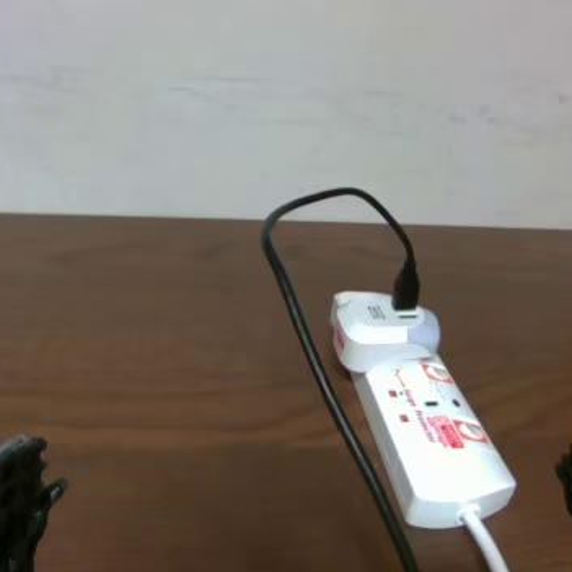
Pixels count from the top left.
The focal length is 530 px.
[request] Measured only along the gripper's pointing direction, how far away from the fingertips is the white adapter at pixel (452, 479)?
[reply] Something like 14.2 cm.
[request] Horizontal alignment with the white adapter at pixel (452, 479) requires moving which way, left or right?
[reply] Pretty sure it's right.
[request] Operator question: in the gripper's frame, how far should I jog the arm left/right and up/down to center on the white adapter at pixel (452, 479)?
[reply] You'd move 8.4 cm to the right and 13.7 cm down.
